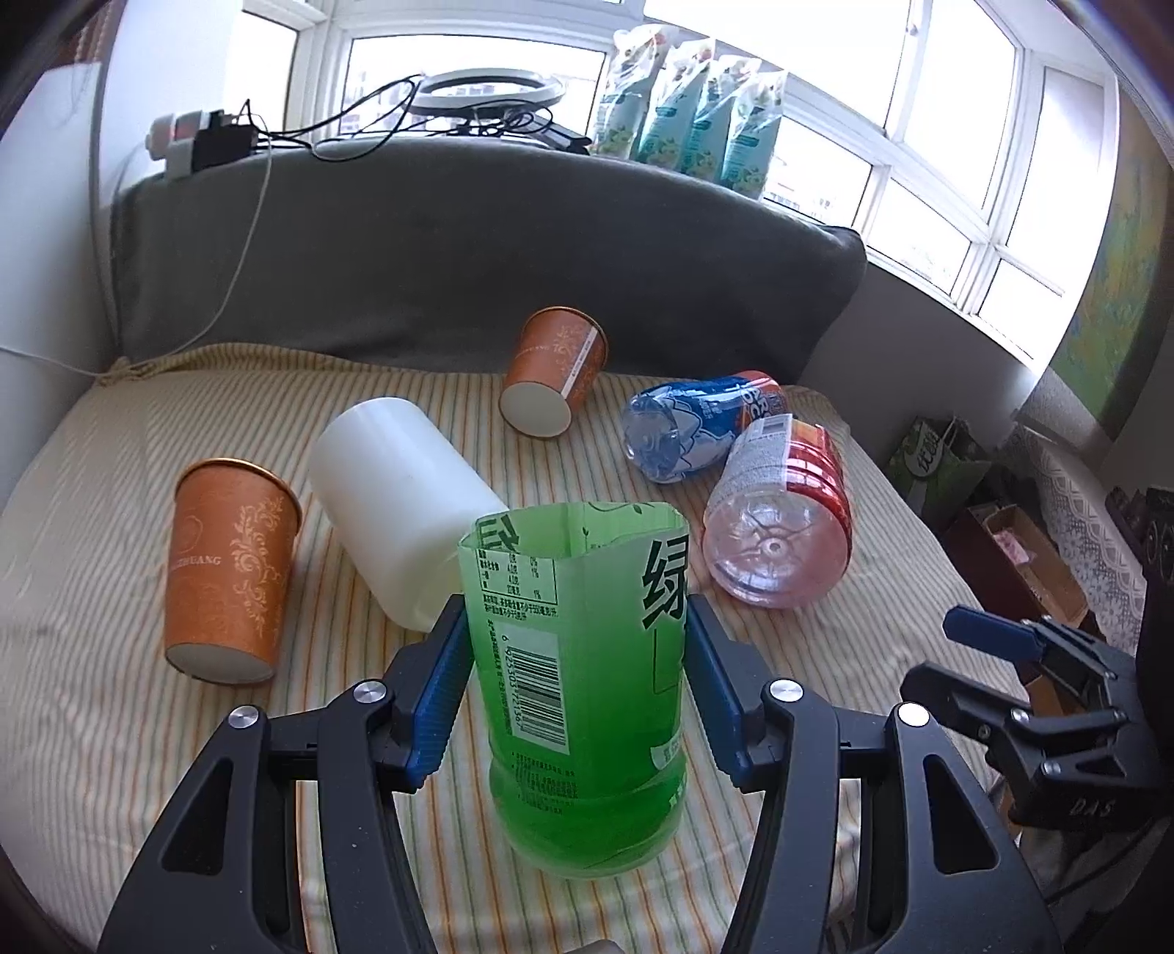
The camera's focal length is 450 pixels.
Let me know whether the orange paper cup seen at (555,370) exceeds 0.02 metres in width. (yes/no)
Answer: yes
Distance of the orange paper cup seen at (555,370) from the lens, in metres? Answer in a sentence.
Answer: The camera is separated from the orange paper cup seen at (555,370) by 0.288 metres.
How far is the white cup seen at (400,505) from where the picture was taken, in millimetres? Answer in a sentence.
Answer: Along the camera's viewing axis, the white cup seen at (400,505) is 163 millimetres out.
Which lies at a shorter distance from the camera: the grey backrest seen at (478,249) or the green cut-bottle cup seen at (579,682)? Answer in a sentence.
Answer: Of the two, the grey backrest seen at (478,249) and the green cut-bottle cup seen at (579,682), the one nearest the camera is the green cut-bottle cup.
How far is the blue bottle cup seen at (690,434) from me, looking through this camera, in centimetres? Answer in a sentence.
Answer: The camera is separated from the blue bottle cup seen at (690,434) by 26.7 centimetres.
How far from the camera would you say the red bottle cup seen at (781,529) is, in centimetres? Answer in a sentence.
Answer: Relative to the camera, the red bottle cup seen at (781,529) sits at a depth of 20.3 centimetres.
